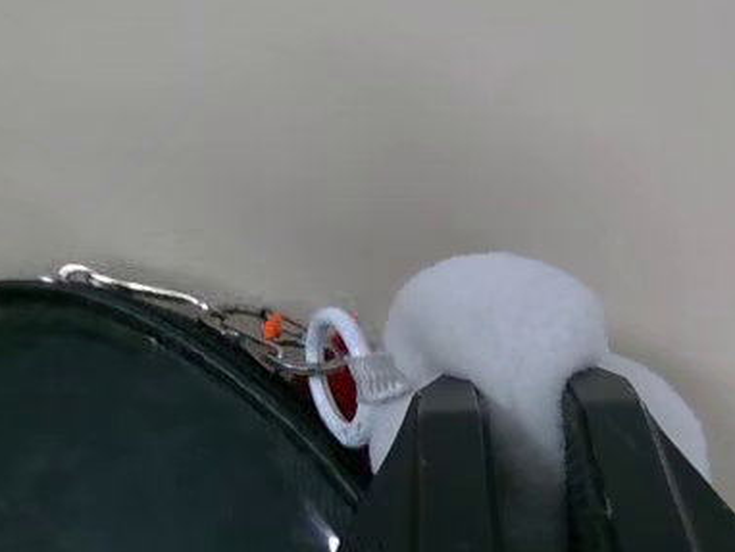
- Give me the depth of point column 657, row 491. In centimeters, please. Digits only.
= 6.4
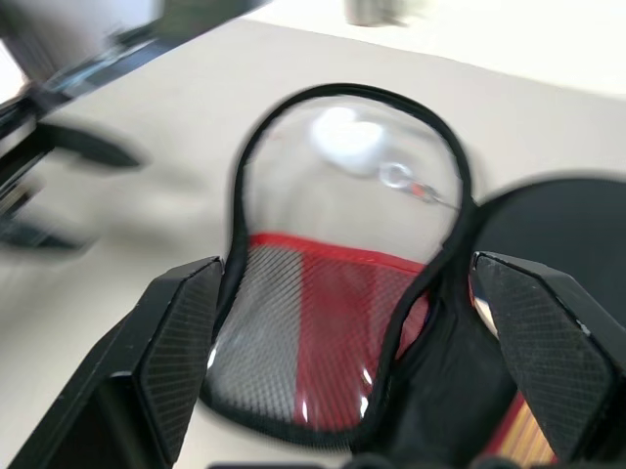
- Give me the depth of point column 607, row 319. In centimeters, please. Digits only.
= 6.7
